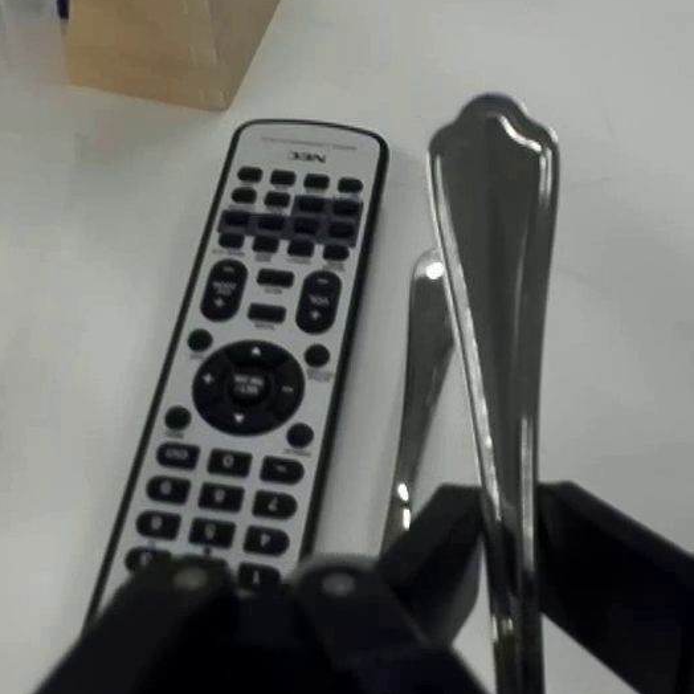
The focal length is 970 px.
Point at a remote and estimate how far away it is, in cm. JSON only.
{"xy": [229, 462], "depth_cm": 24.5}
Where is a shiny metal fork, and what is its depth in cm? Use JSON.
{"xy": [494, 145], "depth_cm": 15.4}
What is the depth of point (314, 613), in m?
0.115
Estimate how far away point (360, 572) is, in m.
0.126
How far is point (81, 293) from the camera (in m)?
0.298
